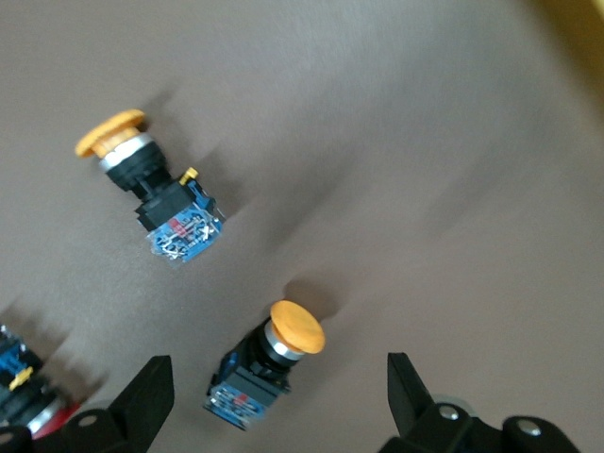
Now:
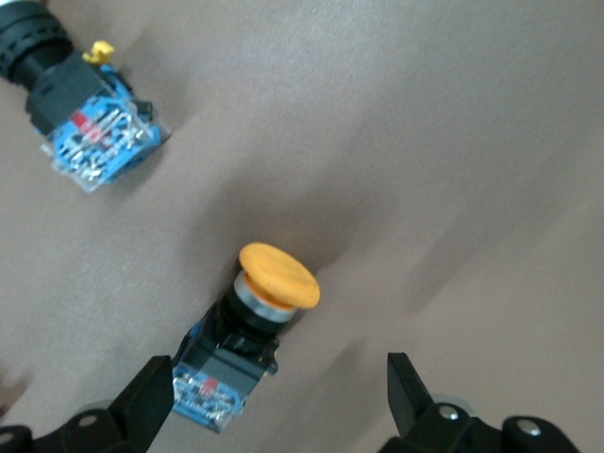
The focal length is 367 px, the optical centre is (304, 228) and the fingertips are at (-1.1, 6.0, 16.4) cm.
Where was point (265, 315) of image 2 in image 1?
[285, 355]
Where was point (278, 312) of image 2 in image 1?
[294, 354]
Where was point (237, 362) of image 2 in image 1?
[262, 384]
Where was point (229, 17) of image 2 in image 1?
[278, 139]
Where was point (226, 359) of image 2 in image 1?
[255, 382]
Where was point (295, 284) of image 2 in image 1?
[308, 336]
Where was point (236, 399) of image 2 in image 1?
[259, 409]
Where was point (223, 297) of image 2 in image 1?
[255, 333]
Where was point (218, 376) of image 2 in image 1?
[248, 393]
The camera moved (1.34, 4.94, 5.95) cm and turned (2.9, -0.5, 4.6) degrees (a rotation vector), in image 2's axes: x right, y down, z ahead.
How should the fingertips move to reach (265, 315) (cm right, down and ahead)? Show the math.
Same point in image 1: (285, 355)
Lens distortion: small
With the camera's turn undone = (285, 355) rotated by (-2.9, 0.5, -4.6) degrees = (299, 377)
Shift in y = 377 - 315 = 62 px
Pixels from centre = 377 - 228 = 149 px
Depth = (focal length * move down - pixels from centre * move ahead) / shift = (367 * 4.94 - 149 * 5.95) / 62 = (1812.98 - 886.55) / 62 = 926.43 / 62 = 14.9 cm
Right of the camera = (x - centre x) * depth / focal length = (265 - 304) * 14.9 / 367 = -1.6 cm
Down from the camera = (y - centre y) * depth / focal length = (315 - 228) * 14.9 / 367 = 3.5 cm
From the fingertips = (right, down, depth) - fingertips = (-1.6, 3.5, 14.9) - (-1.1, 6.0, 16.4) = (-0.5, -2.5, -1.5) cm
If I closed now, would that point be between the fingertips? no
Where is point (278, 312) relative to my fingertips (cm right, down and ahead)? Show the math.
Same point in image 1: (294, 354)
Lens distortion: small
With the camera's turn undone = (294, 354) rotated by (-2.9, 0.5, -4.6) degrees = (308, 375)
Shift in y = 375 - 312 = 63 px
Pixels from centre = 375 - 228 = 147 px
Depth = (focal length * move down - pixels from centre * move ahead) / shift = (367 * 4.94 - 147 * 5.95) / 63 = (1812.98 - 874.65) / 63 = 938.33 / 63 = 14.9 cm
Right of the camera = (x - centre x) * depth / focal length = (278 - 304) * 14.9 / 367 = -1.1 cm
Down from the camera = (y - centre y) * depth / focal length = (312 - 228) * 14.9 / 367 = 3.4 cm
From the fingertips = (right, down, depth) - fingertips = (-1.1, 3.4, 14.9) - (-1.1, 6.0, 16.4) = (0.0, -2.6, -1.5) cm
If I closed now, would that point be between the fingertips? no
